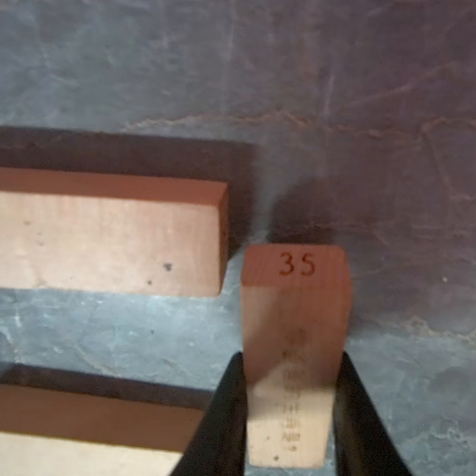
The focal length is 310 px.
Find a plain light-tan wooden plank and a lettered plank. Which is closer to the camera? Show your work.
Plain light-tan wooden plank: at (36, 435), depth ≈ 9.8 cm
Lettered plank: at (294, 278), depth ≈ 7.4 cm
Comparison: 7.4 < 9.8
Answer: lettered plank
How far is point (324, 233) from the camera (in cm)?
9.0
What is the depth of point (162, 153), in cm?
8.1
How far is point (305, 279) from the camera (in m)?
0.074
